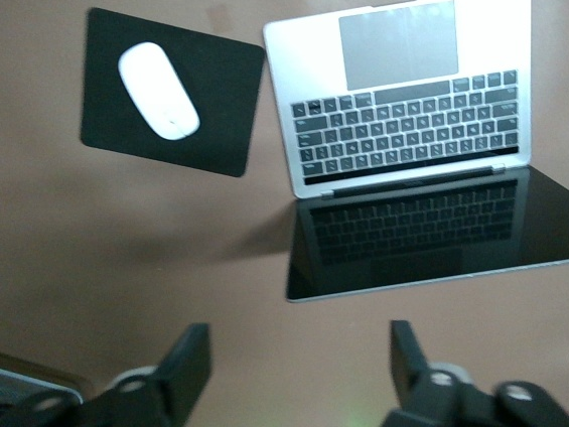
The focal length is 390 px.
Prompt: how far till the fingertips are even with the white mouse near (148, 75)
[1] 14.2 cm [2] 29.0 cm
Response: [2] 29.0 cm

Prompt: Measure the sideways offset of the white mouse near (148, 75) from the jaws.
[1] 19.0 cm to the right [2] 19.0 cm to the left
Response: [2] 19.0 cm to the left

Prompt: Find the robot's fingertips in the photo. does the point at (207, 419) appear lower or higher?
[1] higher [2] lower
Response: [2] lower

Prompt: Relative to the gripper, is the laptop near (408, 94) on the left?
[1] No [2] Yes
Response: [1] No

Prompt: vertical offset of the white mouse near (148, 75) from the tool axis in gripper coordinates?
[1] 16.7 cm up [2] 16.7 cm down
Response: [1] 16.7 cm up

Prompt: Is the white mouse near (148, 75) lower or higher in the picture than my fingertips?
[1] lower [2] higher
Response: [2] higher

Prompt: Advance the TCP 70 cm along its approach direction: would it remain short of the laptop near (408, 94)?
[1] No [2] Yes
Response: [1] No

